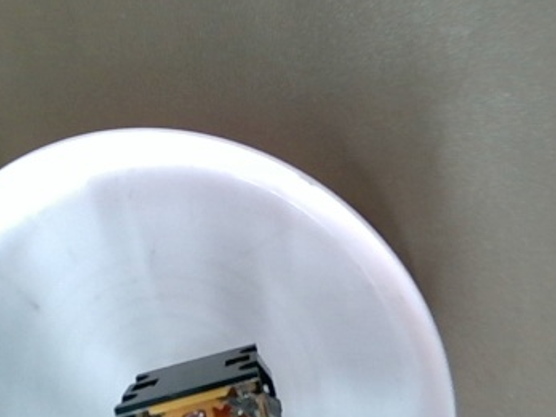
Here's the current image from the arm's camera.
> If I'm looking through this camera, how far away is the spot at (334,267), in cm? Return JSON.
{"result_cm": 18.8}
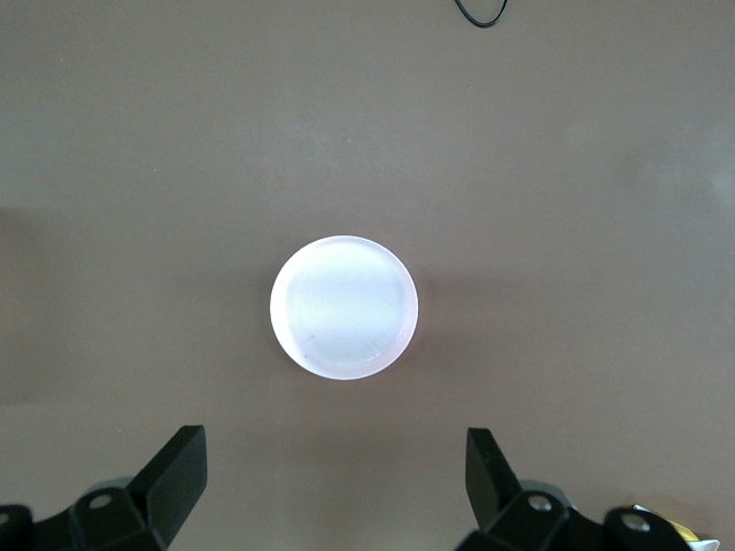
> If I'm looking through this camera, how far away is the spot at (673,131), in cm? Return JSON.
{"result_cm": 54.8}
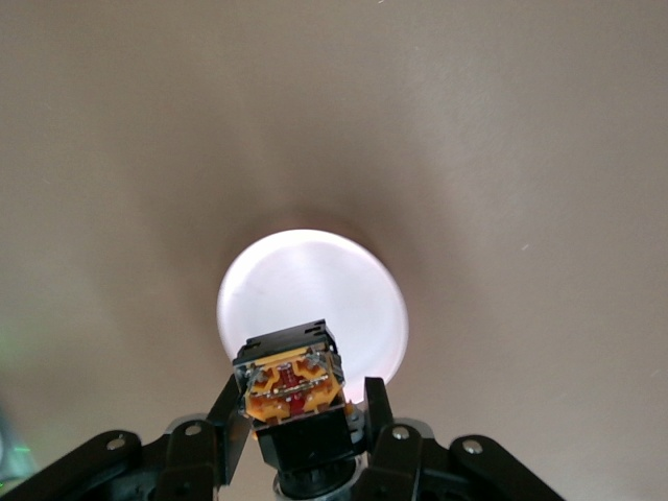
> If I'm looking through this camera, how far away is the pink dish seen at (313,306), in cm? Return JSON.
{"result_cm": 39.3}
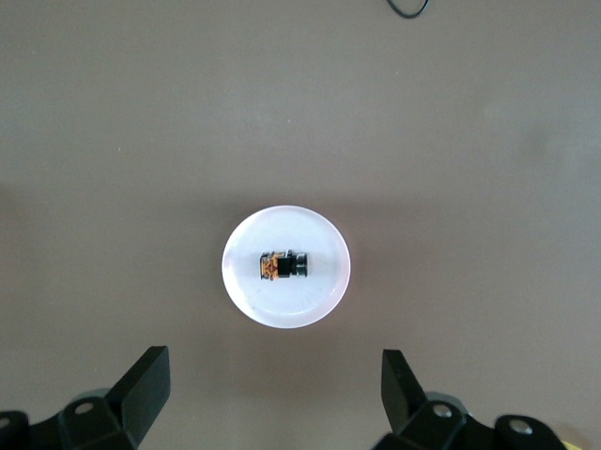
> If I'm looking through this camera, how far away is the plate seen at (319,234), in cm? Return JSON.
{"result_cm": 52.5}
